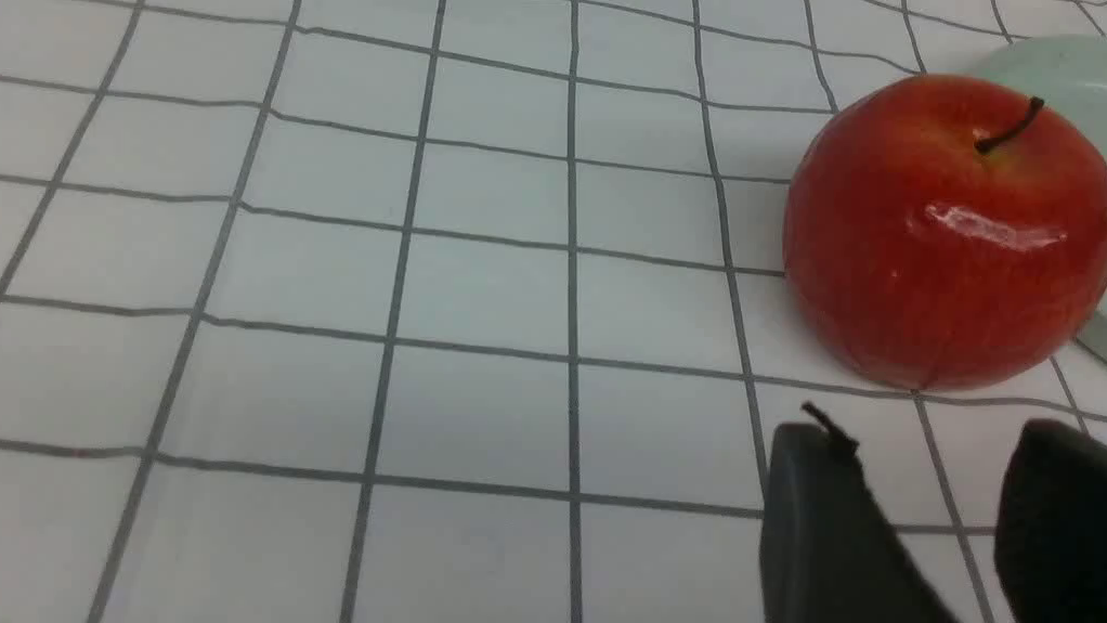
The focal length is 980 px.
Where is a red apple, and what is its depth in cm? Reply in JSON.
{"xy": [951, 207], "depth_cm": 21.7}
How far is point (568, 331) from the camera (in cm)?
25.7
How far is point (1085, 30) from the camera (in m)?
0.43
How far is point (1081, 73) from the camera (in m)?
0.40
